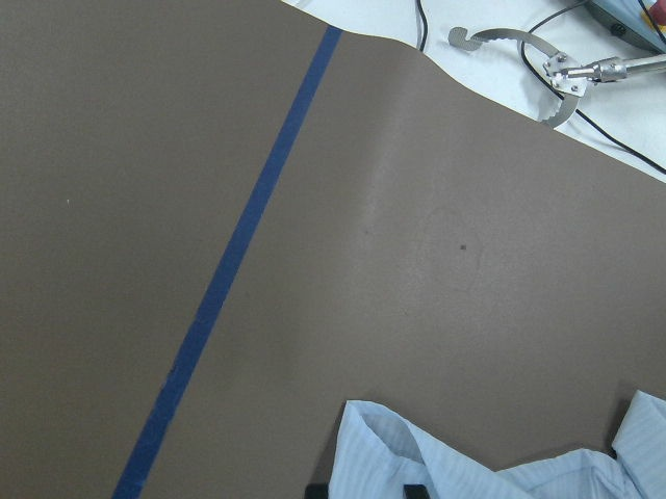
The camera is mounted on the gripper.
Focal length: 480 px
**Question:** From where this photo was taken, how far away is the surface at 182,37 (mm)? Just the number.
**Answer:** 286

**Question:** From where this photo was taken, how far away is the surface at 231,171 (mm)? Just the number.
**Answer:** 265

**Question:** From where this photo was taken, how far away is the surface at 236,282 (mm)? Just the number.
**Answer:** 245

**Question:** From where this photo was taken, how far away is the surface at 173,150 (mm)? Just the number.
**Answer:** 260

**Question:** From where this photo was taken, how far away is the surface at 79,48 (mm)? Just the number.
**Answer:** 266

